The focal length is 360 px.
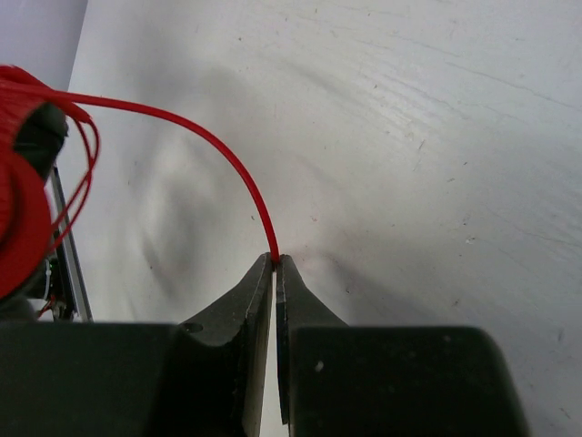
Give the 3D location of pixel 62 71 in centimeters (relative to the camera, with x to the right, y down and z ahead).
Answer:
(-44.6, -29.6, 68.5)

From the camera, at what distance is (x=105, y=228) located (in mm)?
426

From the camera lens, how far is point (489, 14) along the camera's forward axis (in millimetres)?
123

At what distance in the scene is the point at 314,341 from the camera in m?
0.034

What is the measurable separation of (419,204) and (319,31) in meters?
0.110

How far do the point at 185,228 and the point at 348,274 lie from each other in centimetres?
15.8

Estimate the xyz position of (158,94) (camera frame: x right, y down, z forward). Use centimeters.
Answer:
(-12.7, -12.4, 33.8)

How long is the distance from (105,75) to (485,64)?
510 mm

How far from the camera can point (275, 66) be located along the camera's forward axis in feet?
0.688

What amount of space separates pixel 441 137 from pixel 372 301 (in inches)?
2.76

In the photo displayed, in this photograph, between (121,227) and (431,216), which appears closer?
(431,216)

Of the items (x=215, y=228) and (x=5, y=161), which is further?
(x=215, y=228)

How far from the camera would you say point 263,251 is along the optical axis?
0.203m

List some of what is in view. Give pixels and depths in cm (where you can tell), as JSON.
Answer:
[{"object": "red cable", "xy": [241, 174]}, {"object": "headphones", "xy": [23, 201], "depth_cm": 15.2}]

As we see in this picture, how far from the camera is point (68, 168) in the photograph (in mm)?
608

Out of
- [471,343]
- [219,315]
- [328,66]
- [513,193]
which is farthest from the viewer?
[328,66]

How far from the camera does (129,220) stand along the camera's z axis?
366 millimetres

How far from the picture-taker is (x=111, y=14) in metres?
0.495
